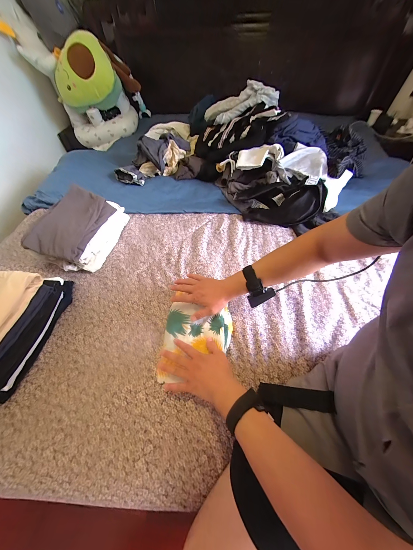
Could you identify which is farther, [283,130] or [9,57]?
[9,57]

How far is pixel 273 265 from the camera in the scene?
415 millimetres

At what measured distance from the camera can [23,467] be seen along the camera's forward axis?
0.372 m

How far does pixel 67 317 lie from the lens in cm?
54.4

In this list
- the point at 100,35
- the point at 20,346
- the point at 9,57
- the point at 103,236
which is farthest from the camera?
the point at 100,35

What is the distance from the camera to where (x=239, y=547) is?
0.276 metres

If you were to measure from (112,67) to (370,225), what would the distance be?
5.133 ft

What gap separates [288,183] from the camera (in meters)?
0.733

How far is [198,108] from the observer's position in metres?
1.055

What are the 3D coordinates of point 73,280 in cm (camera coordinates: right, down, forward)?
(-43.3, 1.8, 61.8)

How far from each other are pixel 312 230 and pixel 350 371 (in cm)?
25.3

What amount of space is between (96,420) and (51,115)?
6.120 ft

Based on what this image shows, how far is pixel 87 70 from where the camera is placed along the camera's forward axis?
3.359ft

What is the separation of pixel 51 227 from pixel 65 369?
0.422m

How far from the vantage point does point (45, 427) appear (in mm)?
400

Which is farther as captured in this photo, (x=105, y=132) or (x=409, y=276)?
(x=105, y=132)

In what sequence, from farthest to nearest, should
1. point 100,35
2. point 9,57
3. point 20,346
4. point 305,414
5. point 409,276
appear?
1. point 100,35
2. point 9,57
3. point 20,346
4. point 305,414
5. point 409,276

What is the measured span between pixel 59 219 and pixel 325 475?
2.707 ft

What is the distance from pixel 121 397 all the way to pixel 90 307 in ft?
0.868

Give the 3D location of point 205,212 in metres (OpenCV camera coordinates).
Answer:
(-0.006, -0.259, 0.786)

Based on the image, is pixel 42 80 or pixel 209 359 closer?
pixel 209 359

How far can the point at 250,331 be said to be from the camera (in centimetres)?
50.1

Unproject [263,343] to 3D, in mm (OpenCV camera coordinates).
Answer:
(146, 176, 487)
